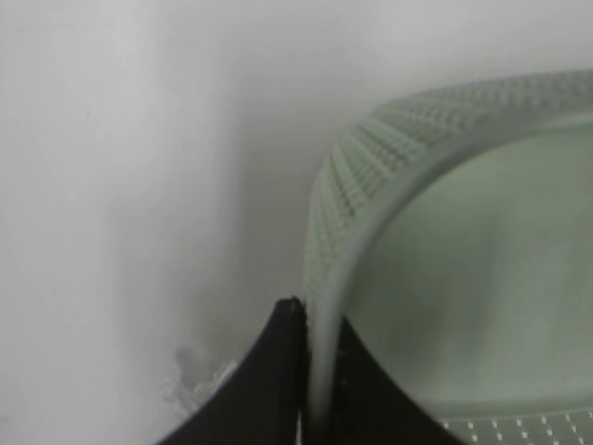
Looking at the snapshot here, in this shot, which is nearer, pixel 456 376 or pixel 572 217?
pixel 572 217

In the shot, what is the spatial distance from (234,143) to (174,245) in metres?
0.05

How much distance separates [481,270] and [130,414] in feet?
0.53

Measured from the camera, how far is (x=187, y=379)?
21.6 centimetres

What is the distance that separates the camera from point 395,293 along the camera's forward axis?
0.557ft

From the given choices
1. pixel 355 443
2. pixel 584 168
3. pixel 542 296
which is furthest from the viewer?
pixel 542 296

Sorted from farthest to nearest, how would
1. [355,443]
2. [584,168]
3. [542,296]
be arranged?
[542,296] > [584,168] > [355,443]

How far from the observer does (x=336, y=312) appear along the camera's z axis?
0.364ft

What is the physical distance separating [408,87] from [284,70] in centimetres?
4.9

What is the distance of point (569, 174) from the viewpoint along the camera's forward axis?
16.0cm

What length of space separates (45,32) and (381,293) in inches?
5.67

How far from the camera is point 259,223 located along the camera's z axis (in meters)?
0.20

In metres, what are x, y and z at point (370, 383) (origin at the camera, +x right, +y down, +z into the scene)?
(0.012, 0.027, 0.082)

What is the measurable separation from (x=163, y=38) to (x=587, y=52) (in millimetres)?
164

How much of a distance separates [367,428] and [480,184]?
110 mm

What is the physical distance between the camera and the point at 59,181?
0.18m

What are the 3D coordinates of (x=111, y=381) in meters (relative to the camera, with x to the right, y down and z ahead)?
(-0.079, 0.068, 0.210)

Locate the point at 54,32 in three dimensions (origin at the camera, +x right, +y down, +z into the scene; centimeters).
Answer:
(-8.1, -6.3, 16.0)

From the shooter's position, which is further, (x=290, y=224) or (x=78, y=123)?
(x=290, y=224)

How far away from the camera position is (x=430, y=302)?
0.569 feet

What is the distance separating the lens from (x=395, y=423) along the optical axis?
0.07 metres

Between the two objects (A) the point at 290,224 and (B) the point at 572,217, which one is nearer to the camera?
(B) the point at 572,217

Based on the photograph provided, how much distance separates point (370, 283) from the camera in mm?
167
